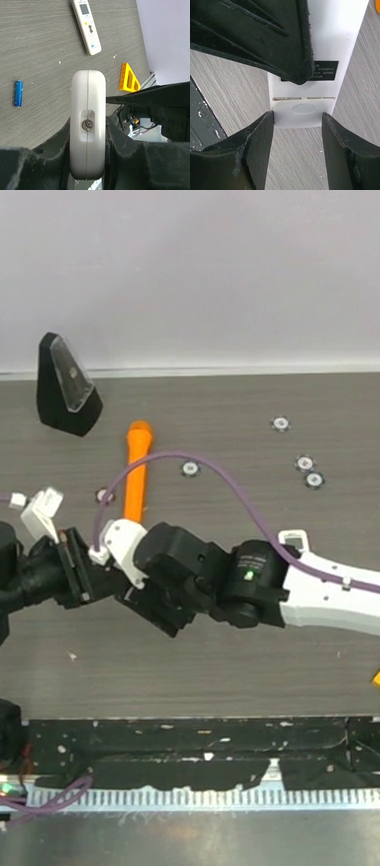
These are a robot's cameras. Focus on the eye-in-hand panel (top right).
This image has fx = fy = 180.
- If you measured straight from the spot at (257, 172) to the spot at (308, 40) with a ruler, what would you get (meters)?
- 0.071 meters
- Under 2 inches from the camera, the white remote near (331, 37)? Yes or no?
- No
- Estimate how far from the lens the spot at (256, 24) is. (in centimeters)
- 7.8 centimeters
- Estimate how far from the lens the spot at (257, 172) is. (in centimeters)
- 9.2 centimeters
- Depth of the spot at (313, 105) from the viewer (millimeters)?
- 139 millimeters
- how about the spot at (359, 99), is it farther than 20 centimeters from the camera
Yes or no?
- Yes
